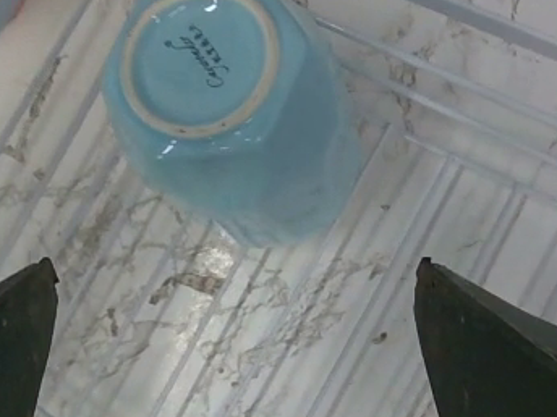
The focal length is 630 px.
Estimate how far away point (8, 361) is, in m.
0.120
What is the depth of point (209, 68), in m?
0.180
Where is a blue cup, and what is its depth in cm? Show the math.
Pixel: (229, 112)
Endpoints: (177, 200), (296, 13)
Span in the image = sqrt((296 - 177)**2 + (200 - 13)**2) = 222 px
Real span ~ 6.3 cm
Distance = focal length * real span / span in the image = 630 * 6.3 / 222 = 17.9 cm
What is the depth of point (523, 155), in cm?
27.9
